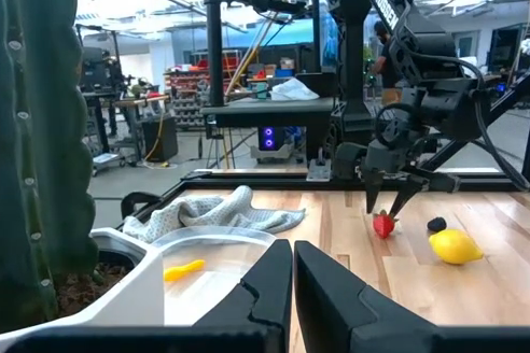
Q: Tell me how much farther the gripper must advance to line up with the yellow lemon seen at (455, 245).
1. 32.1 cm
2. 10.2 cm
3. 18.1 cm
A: 1. 32.1 cm
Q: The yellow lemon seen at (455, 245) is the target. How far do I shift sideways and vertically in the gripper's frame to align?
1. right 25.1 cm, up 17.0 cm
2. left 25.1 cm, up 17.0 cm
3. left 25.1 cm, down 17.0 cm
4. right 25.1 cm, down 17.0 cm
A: 4. right 25.1 cm, down 17.0 cm
